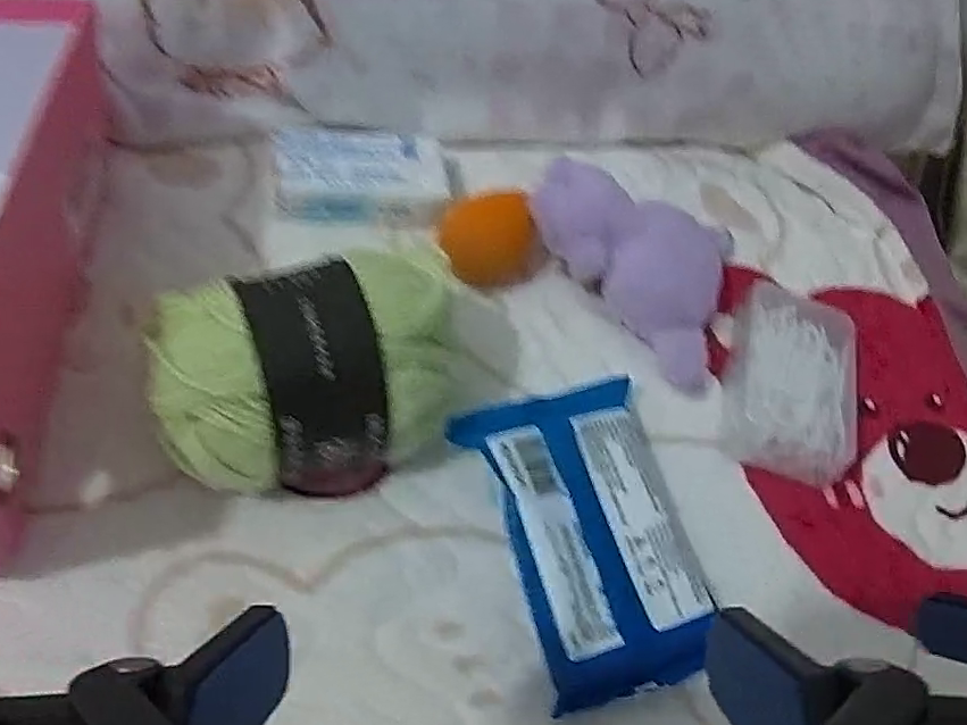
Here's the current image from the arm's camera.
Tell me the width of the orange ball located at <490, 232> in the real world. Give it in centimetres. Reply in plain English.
Roughly 4.3 centimetres.

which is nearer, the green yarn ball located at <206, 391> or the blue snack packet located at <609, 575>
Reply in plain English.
The green yarn ball is in front.

